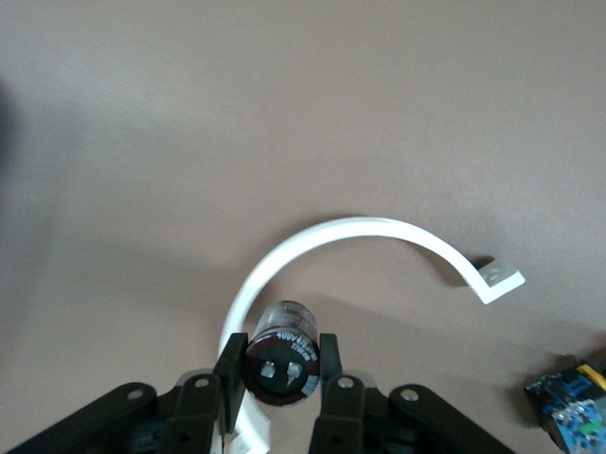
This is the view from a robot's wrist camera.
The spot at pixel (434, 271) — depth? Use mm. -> 217
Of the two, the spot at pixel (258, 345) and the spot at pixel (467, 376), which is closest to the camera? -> spot at pixel (258, 345)
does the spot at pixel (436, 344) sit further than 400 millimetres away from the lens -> nope
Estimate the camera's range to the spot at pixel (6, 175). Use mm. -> 205
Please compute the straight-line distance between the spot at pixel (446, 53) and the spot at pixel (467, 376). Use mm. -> 192
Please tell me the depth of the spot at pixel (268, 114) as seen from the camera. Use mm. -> 203
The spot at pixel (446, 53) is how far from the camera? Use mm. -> 201
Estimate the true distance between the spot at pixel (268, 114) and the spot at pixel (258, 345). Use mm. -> 126
